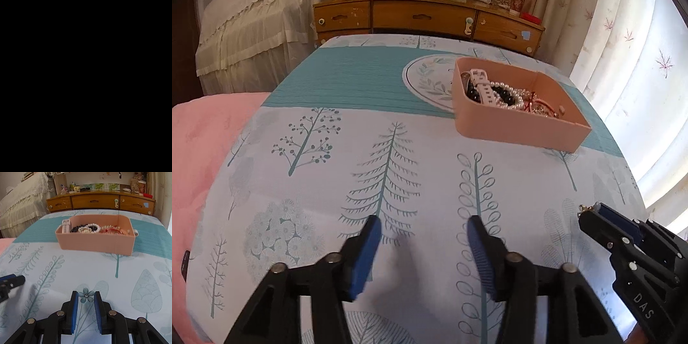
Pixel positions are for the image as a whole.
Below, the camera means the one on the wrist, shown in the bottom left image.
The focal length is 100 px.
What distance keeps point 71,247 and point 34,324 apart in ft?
0.651

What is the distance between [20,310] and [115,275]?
0.641ft

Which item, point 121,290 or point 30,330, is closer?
point 30,330

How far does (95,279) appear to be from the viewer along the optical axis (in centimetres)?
17.1

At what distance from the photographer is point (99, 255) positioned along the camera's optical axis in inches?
8.47

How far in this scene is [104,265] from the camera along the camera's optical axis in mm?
192

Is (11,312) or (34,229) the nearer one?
(11,312)

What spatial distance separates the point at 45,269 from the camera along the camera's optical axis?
8.01 inches

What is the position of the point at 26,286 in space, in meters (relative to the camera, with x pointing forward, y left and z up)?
(0.176, 0.126, -0.056)

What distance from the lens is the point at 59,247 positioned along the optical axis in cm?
25.8

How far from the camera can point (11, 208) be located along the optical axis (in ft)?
4.405

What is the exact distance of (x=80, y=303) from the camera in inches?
5.53

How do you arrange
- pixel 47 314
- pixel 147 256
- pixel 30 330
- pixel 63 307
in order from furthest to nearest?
pixel 147 256, pixel 47 314, pixel 63 307, pixel 30 330

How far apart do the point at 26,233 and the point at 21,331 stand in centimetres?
45.0

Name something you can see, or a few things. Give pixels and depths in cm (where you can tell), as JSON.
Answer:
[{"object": "tree-print sheet", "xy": [113, 273], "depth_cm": 17.5}, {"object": "pink open box", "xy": [94, 243], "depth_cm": 21.6}, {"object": "cluttered wooden dresser", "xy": [97, 201], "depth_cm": 95.5}, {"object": "white watch strap", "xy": [65, 227], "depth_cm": 25.0}, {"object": "small pale-blue flower ornament", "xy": [86, 296]}]

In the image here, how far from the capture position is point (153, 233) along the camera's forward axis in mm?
265

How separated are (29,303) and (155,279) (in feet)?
0.793

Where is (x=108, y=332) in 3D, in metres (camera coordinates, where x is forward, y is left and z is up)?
(0.059, -0.018, -0.058)
